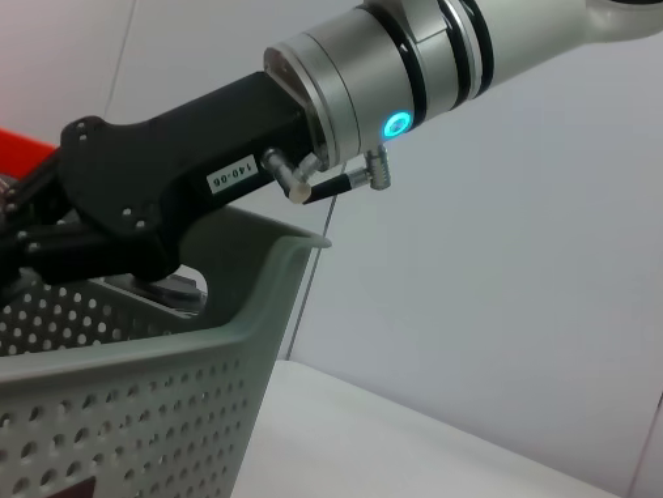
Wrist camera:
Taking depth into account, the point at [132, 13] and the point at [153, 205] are 0.278 metres apart.
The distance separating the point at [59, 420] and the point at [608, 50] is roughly 0.724 metres.
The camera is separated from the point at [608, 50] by 0.803 metres.
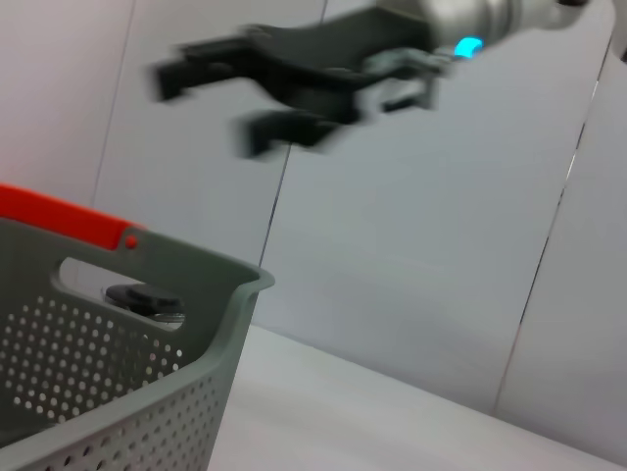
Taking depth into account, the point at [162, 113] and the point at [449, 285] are 0.464 metres apart.
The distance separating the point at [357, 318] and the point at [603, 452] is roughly 0.373 metres.
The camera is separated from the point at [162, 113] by 0.616 metres.
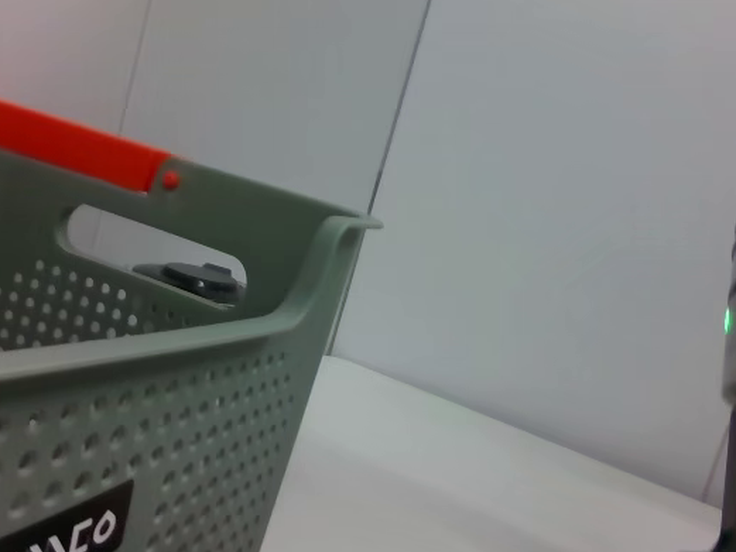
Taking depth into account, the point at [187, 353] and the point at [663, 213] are 0.659 metres apart.
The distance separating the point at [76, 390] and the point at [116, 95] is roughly 0.372 metres.
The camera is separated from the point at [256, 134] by 0.687 metres.
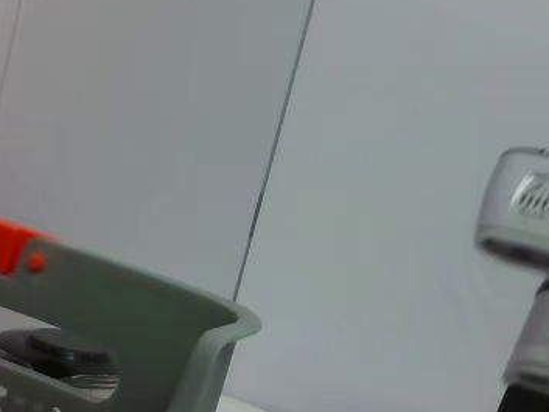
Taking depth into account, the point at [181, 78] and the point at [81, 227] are 0.148 metres apart.
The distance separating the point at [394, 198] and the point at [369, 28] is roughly 0.157 metres.
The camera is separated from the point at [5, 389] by 0.440 metres.
